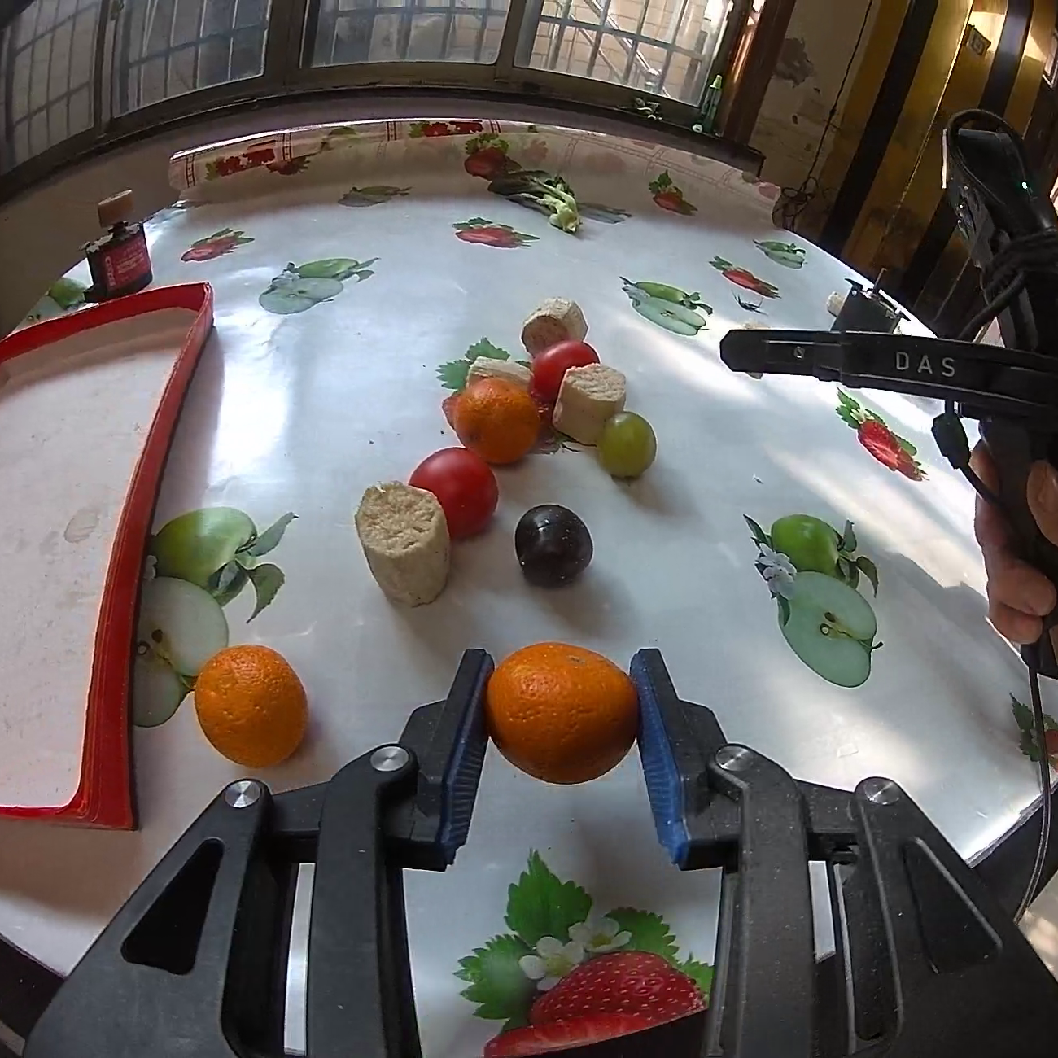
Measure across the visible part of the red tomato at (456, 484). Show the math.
True span: about 3.2 cm
Edges: (432, 454), (488, 524)
Span in pixels = sqrt((488 - 432)^2 + (524 - 454)^2) = 90 px
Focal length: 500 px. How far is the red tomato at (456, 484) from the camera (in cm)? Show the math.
Depth = focal length * true span / span in pixels = 500 * 3.2 / 90 = 17.8 cm
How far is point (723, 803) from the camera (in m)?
0.071
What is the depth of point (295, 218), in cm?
38.2
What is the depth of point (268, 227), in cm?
36.2
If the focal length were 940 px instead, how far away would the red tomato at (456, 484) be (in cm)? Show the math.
Depth = focal length * true span / span in pixels = 940 * 3.2 / 90 = 33.4 cm
